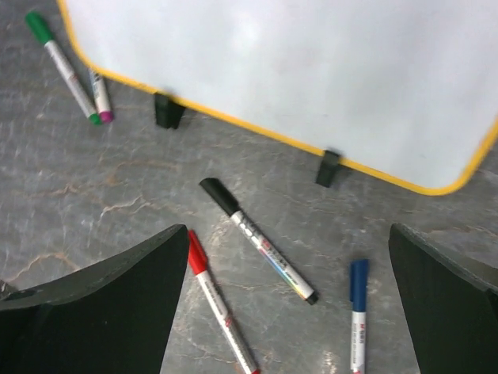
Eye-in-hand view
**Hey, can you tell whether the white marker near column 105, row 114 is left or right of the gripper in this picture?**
left

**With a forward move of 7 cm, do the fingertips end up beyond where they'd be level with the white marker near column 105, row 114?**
no

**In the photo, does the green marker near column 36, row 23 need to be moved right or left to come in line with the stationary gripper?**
right

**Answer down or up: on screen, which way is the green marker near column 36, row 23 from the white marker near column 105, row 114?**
up

